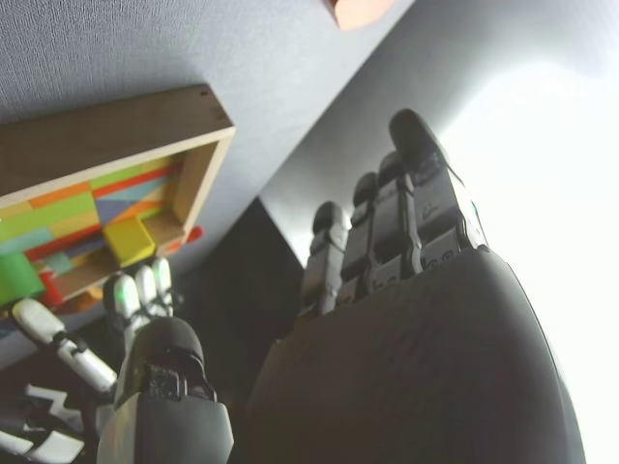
how far the surface at (536, 127) from the surface at (238, 106)
Answer in cm. A rough figure will do. Just the number. 31
how far behind the surface at (238, 106), depth-wise, is the surface at (536, 127)? Answer in cm. A rough figure will do. Just the number. 14
Out of the surface at (37, 127) and the surface at (28, 249), which is closer in? surface at (37, 127)
how far behind the surface at (7, 38), depth-wise, is the surface at (589, 34)? Answer in cm. A rough figure will do. Just the number. 19
